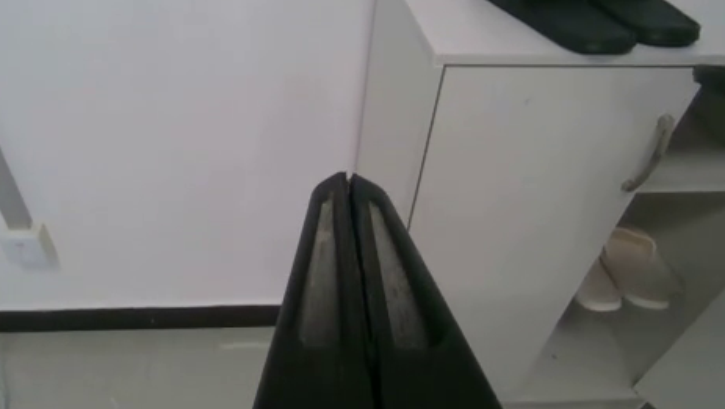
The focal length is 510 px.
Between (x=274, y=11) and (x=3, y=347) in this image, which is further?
(x=3, y=347)

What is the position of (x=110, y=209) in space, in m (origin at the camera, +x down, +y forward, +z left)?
(0.009, 0.933, 0.486)

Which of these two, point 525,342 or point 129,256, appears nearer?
point 525,342

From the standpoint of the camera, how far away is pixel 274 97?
83.7 cm

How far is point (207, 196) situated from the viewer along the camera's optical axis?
3.115 feet

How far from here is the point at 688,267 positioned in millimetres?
956

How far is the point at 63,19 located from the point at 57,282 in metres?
0.606

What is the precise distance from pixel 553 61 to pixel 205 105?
1.785ft

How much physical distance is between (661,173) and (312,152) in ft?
1.779

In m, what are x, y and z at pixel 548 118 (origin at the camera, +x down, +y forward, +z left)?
(-0.089, 0.554, -0.191)

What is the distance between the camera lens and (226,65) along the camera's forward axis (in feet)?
2.579

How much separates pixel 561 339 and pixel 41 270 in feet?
3.658

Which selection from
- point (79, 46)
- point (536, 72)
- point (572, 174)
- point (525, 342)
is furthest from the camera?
point (525, 342)

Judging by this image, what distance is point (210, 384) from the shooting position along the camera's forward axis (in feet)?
3.626

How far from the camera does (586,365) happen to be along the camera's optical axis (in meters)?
1.102

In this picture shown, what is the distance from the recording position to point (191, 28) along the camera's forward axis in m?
0.740

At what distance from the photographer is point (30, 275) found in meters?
1.017

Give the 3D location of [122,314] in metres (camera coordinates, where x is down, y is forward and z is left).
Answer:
(0.255, 1.124, 0.557)

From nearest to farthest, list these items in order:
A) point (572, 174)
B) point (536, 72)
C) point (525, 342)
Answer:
point (536, 72)
point (572, 174)
point (525, 342)

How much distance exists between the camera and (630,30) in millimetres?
538

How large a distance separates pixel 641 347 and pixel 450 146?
2.546 ft

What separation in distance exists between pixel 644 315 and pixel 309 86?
31.35 inches

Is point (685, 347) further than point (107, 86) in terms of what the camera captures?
Yes
